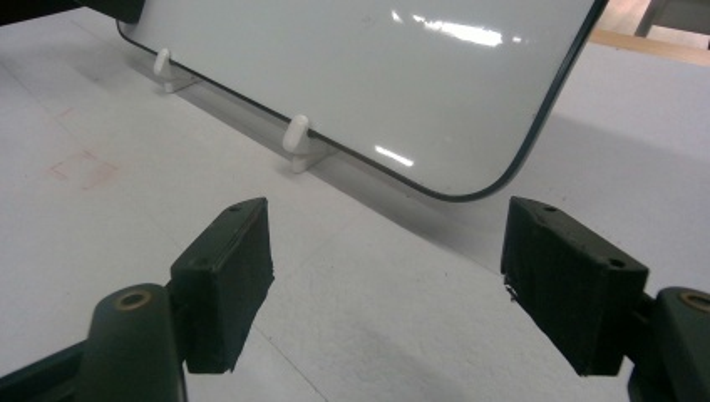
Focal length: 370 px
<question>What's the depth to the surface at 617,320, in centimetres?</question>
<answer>6.9 centimeters.</answer>
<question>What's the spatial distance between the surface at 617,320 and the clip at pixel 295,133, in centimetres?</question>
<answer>17.9 centimeters.</answer>
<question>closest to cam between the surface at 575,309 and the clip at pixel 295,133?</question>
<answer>The surface at 575,309.</answer>
